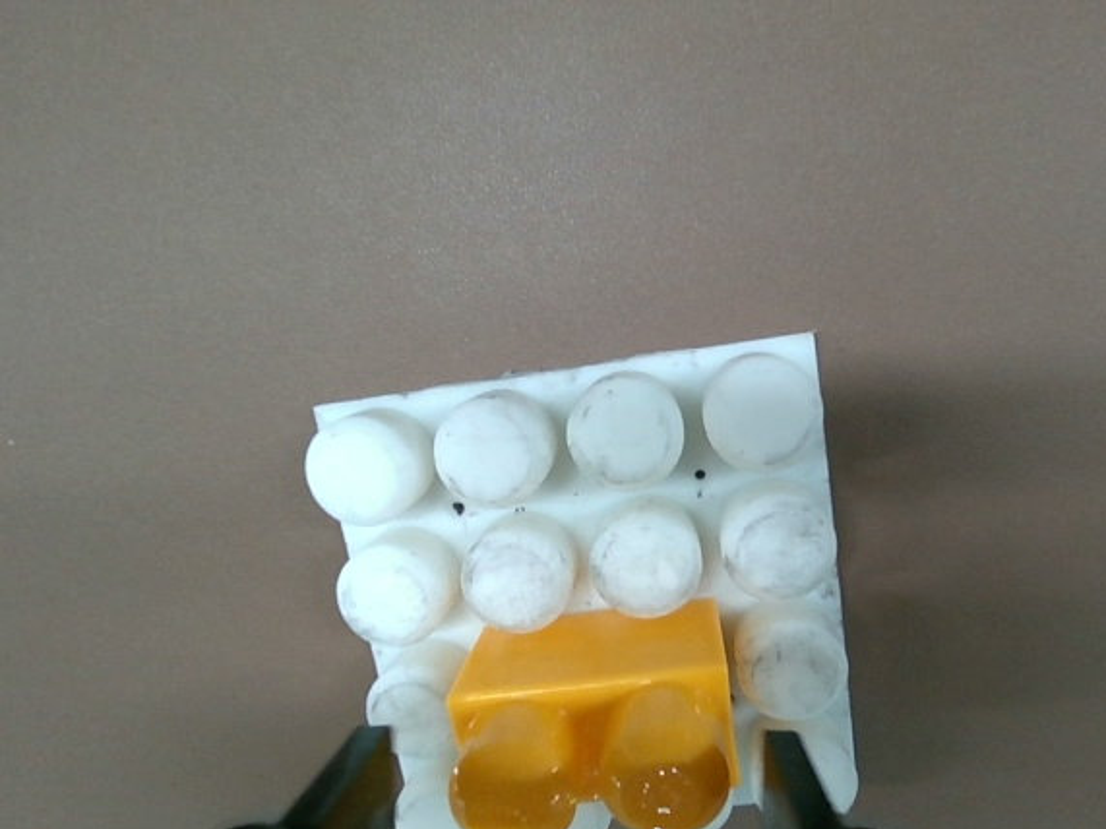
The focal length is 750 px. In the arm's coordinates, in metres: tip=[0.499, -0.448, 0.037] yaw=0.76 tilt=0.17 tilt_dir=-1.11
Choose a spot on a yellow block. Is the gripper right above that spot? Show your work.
Yellow block: at (593, 727)
Spot straight below the gripper: (578, 757)
Gap right in the image ≈ 0.004 m
Gap up in the image ≈ 0.010 m
Image right, in the arm's axes = (cos(yaw), sin(yaw)) = (cos(0.76), sin(0.76)) = (0.725, 0.689)
Image up, in the arm's axes = (-sin(yaw), cos(yaw)) = (-0.689, 0.725)
Move = gap right × image right + gap up × image up = 0.004 × (0.725, 0.689) + 0.010 × (-0.689, 0.725) = (-0.004, 0.010) m
Target = tip + move = (0.499, -0.448) + (-0.004, 0.010) = (0.495, -0.438) m
Distance to move = √((-0.004)² + 0.010²) = 0.011 m
Lined up (within 0.02 m)? 0.011 < 0.02, so yes
